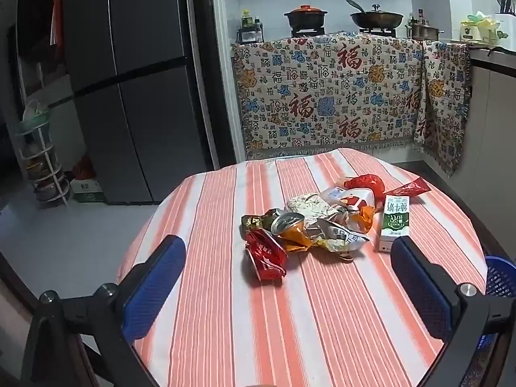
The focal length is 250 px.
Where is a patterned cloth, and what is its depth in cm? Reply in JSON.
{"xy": [310, 95], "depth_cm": 118.6}
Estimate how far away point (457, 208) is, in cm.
43.8
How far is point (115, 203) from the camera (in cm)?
146.0
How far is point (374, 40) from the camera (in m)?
1.063
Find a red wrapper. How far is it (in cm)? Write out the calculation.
Location: (265, 251)
Endpoints: (251, 260), (281, 246)
Span in the image = √((281 - 251)² + (260 - 246)²) = 33 px
Actual span ≈ 4.9 cm
Depth = focal length × actual span / span in the image = 250 × 4.9 / 33 = 37.1 cm
